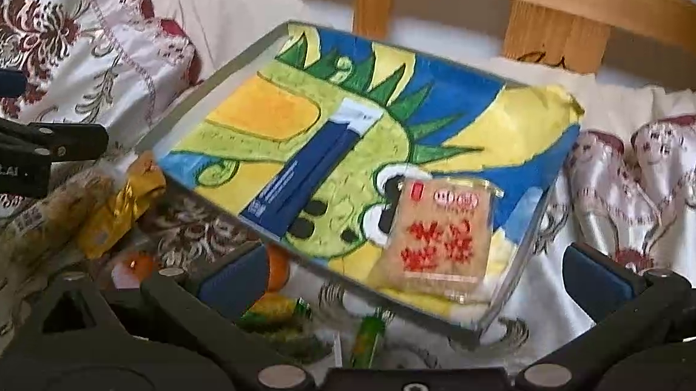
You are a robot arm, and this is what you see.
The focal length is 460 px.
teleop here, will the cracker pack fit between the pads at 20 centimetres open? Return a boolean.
True
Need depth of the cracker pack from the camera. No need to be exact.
Seen from the camera, the cracker pack lies at a depth of 33 centimetres.
